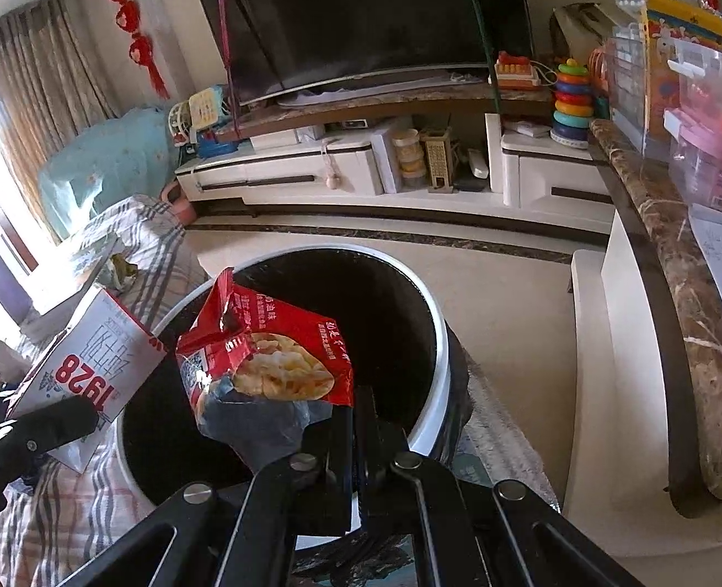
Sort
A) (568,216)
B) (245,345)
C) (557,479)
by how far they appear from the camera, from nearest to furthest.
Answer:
(245,345), (557,479), (568,216)

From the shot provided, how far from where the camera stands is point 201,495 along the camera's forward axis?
0.200 ft

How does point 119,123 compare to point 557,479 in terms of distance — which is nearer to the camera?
point 557,479

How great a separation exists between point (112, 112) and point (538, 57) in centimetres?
274.7

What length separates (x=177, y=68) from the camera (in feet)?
4.58

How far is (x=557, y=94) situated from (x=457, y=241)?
552 mm

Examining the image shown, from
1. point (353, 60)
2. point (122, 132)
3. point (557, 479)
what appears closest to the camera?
point (557, 479)

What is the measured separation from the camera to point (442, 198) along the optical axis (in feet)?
3.39

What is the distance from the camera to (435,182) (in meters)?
1.07

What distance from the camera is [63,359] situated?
0.335 feet

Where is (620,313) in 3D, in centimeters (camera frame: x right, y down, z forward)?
(49.2, 3.1, 50.5)

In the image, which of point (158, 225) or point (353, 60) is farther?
point (353, 60)

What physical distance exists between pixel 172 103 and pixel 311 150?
3.869ft

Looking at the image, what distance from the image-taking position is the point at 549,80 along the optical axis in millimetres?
715

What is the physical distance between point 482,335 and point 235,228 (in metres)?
1.20

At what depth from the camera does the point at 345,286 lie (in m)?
0.25

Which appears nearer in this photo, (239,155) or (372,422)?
(372,422)

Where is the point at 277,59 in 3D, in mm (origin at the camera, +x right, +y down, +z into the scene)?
(-320, -939, 1095)

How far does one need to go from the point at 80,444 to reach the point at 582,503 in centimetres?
58.0

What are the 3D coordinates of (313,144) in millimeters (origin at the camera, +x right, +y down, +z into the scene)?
(-167, -534, 1123)

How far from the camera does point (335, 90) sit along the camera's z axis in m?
1.07

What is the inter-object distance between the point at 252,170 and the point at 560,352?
1260 millimetres

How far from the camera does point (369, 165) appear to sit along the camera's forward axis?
3.473 ft
